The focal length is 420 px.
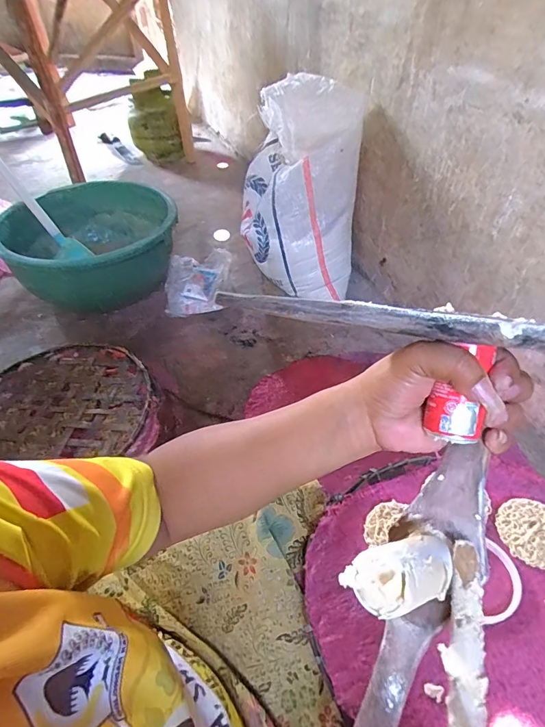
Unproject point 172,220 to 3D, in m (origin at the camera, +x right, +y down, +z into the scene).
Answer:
(-0.246, -0.353, 1.043)

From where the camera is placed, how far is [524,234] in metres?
0.704

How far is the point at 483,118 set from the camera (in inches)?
27.95

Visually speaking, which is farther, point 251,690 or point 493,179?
point 493,179

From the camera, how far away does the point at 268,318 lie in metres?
1.060

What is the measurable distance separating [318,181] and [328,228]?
0.368 feet

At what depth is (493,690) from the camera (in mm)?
381

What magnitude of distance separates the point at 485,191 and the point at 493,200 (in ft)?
0.081

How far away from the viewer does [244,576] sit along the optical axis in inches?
18.33

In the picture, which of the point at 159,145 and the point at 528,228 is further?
the point at 159,145

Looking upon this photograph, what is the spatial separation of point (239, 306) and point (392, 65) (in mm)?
612

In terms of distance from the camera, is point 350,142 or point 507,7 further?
point 350,142

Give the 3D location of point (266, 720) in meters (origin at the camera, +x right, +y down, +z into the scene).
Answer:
(-0.006, 0.346, 0.409)

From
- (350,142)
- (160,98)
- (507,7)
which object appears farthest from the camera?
(160,98)

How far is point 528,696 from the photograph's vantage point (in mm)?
377

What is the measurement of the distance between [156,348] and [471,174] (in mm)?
748

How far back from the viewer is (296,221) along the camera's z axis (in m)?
1.008

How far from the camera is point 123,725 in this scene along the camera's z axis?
24.1 centimetres

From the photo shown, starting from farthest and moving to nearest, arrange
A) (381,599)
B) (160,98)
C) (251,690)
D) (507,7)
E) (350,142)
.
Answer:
(160,98) > (350,142) > (507,7) > (251,690) > (381,599)

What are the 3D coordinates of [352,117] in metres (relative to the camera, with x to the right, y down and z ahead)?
(0.185, -0.570, 0.978)

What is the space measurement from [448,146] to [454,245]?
18.3 centimetres

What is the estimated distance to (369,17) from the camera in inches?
34.18

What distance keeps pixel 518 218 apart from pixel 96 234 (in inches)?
42.74
